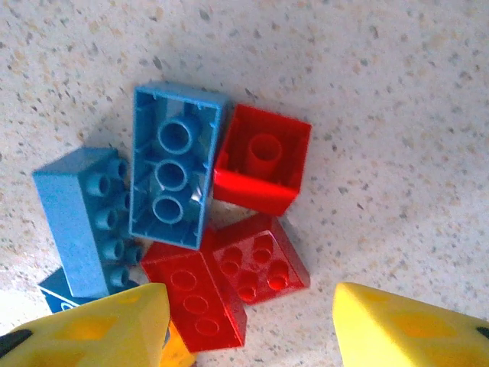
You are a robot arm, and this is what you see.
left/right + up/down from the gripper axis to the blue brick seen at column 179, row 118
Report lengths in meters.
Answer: left by 0.026; up by 0.047
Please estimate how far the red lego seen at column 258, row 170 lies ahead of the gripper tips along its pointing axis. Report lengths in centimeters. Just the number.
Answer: 3.5
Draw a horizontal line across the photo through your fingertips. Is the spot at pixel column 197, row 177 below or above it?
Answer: above
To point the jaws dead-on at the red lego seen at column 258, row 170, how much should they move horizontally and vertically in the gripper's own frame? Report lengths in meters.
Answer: right by 0.003; up by 0.028
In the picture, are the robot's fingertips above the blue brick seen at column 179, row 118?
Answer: no
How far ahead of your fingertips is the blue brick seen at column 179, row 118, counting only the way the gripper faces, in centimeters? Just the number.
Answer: 4.0
